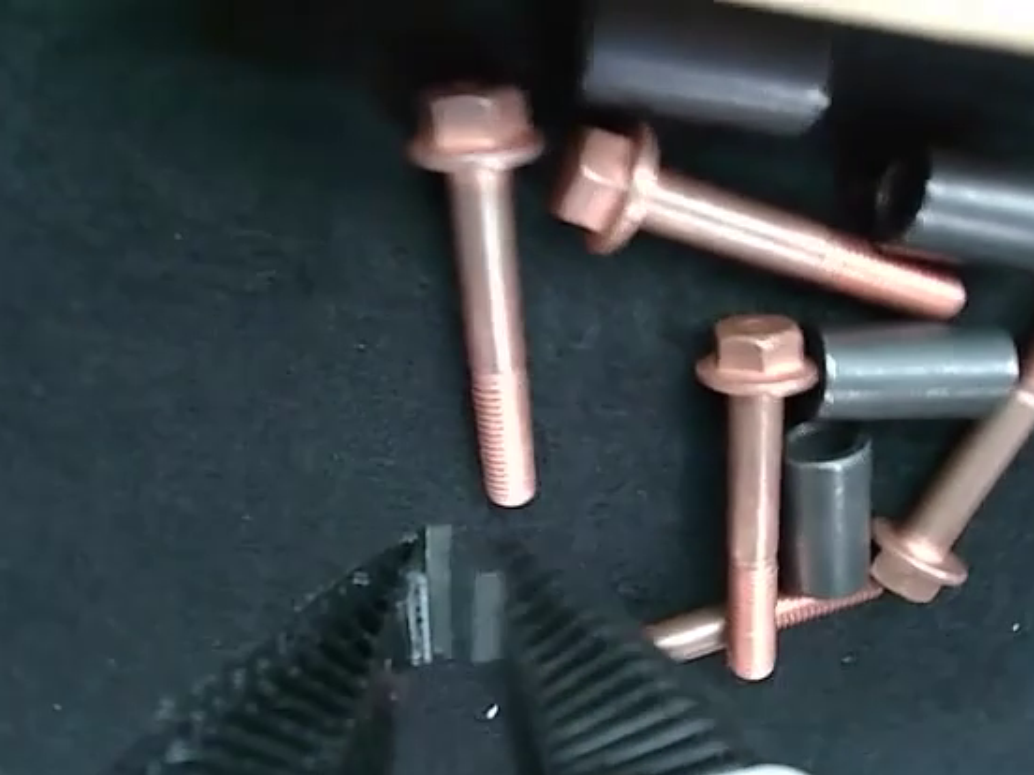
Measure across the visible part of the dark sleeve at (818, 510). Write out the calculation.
Physical size ≈ 1.5 cm
Endpoints: (782, 510), (870, 510)
Size in the image = 870 − 782 = 88 px
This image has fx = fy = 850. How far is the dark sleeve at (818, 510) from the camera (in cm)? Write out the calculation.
Depth = focal length × physical size ÷ size in the image = 850 × 1.5 ÷ 88 = 14.5 cm
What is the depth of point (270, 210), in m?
0.136
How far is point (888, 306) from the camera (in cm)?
14.6
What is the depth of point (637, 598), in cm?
17.4
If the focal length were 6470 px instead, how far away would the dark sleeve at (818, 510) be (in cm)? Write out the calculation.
Depth = focal length × physical size ÷ size in the image = 6470 × 1.5 ÷ 88 = 110.3 cm
